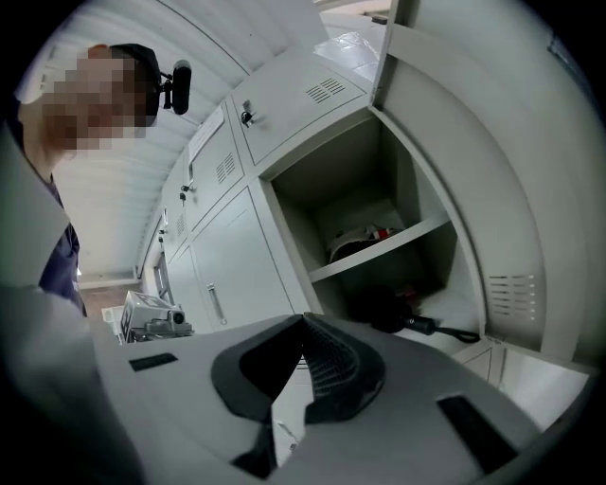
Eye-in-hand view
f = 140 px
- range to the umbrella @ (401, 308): 28.1 centimeters.
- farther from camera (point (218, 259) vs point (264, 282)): Point (218, 259).
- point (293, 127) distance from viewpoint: 23.1 centimeters.
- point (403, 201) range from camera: 37.8 centimeters.
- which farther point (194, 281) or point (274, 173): Point (194, 281).
